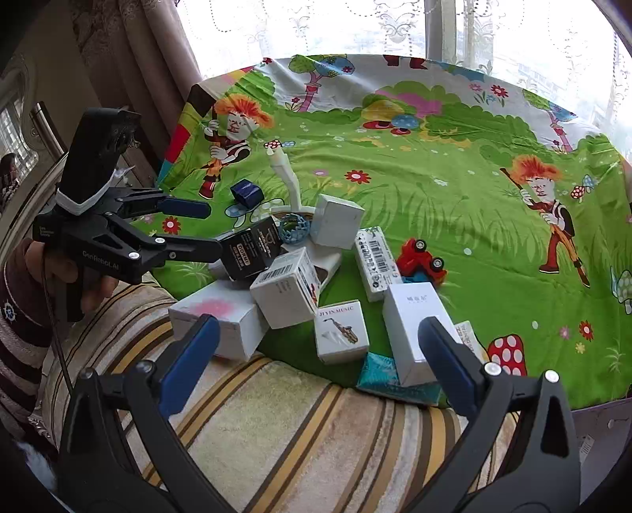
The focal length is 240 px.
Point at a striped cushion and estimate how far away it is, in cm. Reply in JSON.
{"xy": [279, 439], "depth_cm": 11.3}
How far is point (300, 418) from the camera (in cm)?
12.9
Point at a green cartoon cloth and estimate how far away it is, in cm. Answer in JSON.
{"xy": [512, 189], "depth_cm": 29.9}
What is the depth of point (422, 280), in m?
0.217
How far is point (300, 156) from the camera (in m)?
0.407
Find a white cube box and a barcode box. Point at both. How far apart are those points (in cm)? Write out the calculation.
White cube box: at (336, 219), depth ~ 22.9 cm
Barcode box: at (374, 257), depth ~ 23.4 cm
Difference in the image plane ~ 5.2 cm
Depth difference = 23.4 - 22.9 = 0.5 cm
Straight-line distance = sqrt(difference in the image plane**2 + depth difference**2) = sqrt(5.2**2 + 0.5**2) = 5.2 cm
